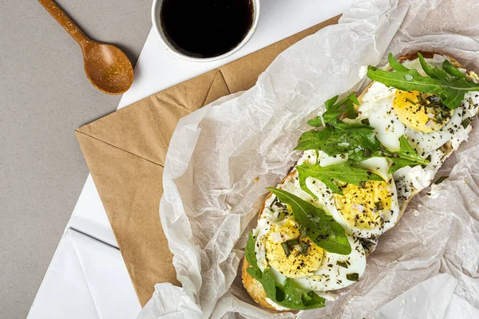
1. If I set the bread crust beside the egg yolk at [421, 111], which one is bigger?
The bread crust
2. Estimate depth: the spoon bowl at [108, 68].
Roughly 0.40 metres
3. The spoon bowl at [108, 68] — how wide is it in reality?
Roughly 0.03 metres
4. Longest visible extent of the green herb garnish at [316, 223]?
Roughly 0.06 metres
